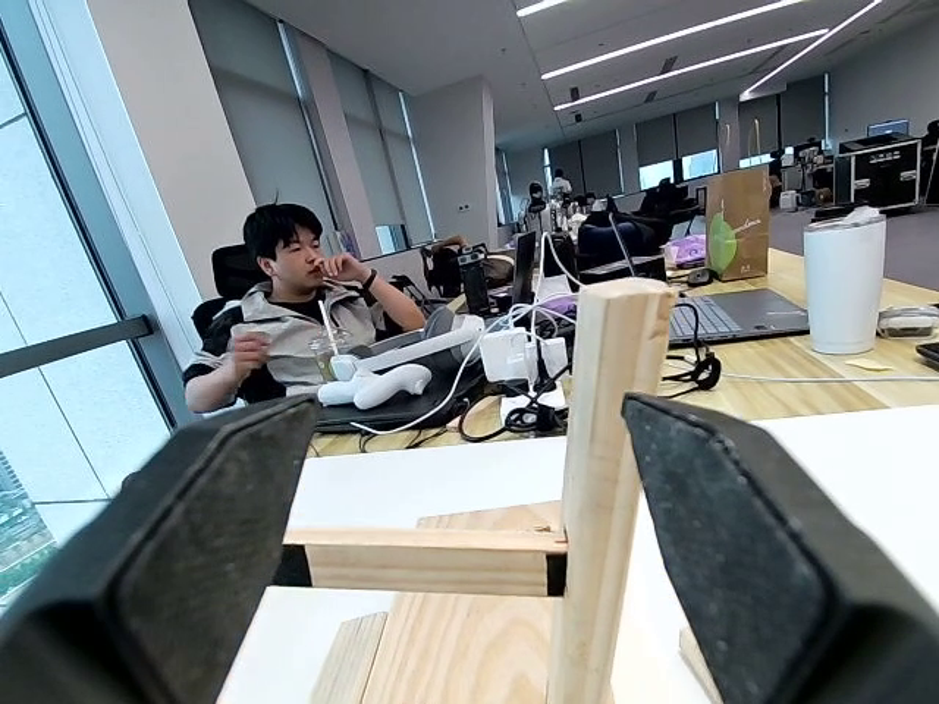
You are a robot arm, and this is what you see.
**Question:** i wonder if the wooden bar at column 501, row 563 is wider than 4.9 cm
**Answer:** no

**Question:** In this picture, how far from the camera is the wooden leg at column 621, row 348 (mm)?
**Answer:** 119 mm

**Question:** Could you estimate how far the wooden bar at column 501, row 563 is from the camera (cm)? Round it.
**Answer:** 16 cm

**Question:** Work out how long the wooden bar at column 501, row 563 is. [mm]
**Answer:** 94 mm

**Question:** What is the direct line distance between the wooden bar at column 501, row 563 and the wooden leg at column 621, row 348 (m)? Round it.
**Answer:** 0.09 m

